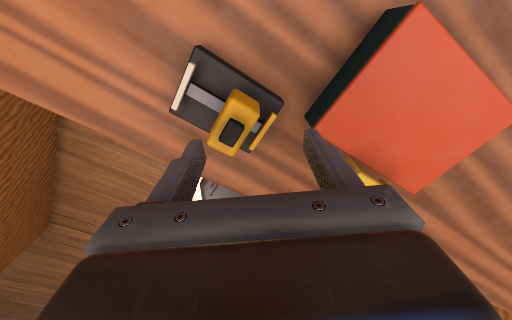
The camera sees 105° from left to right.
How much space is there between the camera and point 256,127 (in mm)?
230

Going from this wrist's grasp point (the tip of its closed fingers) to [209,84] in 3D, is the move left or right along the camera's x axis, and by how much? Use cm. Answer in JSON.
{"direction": "left", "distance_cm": 4.8}

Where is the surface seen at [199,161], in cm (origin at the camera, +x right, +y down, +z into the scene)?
(-4.3, 0.1, 14.9)

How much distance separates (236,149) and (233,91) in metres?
0.057

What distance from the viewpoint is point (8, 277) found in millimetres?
1917

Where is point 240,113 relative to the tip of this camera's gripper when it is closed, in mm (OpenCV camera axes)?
(-12, -30, 15)

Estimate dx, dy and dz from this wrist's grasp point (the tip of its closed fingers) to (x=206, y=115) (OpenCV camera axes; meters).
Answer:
(-0.056, -0.039, 0.066)

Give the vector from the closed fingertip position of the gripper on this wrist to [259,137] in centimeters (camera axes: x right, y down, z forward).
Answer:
(0.6, -1.4, 6.6)

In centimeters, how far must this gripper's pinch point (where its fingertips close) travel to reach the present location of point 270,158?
12.6

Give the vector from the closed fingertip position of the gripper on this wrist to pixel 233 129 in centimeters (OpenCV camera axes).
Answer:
(-1.8, -1.5, 1.3)

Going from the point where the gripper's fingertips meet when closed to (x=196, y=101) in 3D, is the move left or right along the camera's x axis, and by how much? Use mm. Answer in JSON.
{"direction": "left", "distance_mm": 64}

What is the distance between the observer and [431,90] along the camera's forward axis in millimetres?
192

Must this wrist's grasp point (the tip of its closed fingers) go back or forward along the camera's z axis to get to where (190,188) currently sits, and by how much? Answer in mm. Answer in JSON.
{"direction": "back", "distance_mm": 38}

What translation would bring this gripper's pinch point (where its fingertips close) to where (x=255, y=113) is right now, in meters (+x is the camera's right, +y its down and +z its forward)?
(0.002, -0.030, 0.016)

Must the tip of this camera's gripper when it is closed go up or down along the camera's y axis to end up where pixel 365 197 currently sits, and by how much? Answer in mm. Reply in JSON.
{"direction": "down", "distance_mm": 26}

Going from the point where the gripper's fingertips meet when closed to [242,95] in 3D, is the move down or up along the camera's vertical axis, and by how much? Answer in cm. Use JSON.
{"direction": "up", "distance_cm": 5.1}

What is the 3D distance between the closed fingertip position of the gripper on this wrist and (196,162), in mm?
49

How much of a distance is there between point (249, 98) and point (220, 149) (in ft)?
0.195

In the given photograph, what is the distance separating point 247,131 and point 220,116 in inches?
1.13

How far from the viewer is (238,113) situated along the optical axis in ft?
0.586
